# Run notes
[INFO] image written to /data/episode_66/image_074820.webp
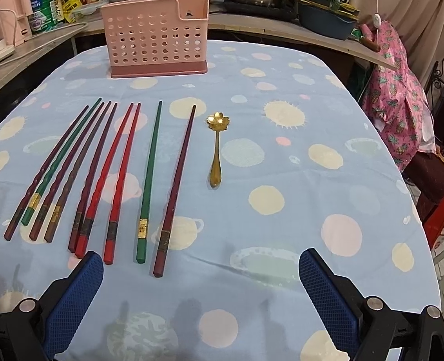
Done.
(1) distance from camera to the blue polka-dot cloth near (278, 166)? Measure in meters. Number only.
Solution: 0.27
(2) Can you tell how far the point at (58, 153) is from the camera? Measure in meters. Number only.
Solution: 0.26
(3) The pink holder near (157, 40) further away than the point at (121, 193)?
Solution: yes
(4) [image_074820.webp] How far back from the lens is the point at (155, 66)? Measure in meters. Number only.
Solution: 0.39
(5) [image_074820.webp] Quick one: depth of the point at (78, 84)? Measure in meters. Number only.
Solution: 0.39
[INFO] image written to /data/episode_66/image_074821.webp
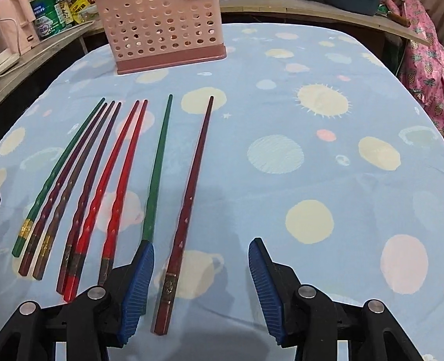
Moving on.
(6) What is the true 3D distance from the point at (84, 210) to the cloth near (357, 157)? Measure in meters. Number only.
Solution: 0.24
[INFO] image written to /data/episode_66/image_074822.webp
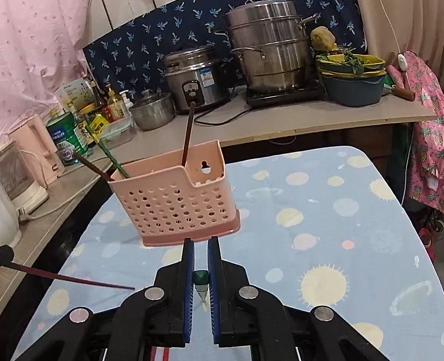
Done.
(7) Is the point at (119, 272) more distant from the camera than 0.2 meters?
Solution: yes
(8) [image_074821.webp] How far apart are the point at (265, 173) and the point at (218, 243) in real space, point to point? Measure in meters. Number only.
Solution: 0.07
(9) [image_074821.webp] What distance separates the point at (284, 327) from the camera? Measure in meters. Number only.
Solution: 0.07
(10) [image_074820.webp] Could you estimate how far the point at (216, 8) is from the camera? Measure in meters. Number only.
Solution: 0.80
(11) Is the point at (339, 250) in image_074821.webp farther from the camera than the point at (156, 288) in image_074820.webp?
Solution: no
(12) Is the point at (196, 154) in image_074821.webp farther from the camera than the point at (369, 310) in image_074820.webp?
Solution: yes
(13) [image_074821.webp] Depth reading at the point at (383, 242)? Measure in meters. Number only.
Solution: 0.14
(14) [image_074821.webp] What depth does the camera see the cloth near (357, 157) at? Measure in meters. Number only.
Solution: 0.19
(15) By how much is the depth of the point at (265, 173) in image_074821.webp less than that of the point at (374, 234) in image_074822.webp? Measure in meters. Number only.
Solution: 0.12
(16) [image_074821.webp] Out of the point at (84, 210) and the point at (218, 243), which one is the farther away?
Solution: point at (84, 210)
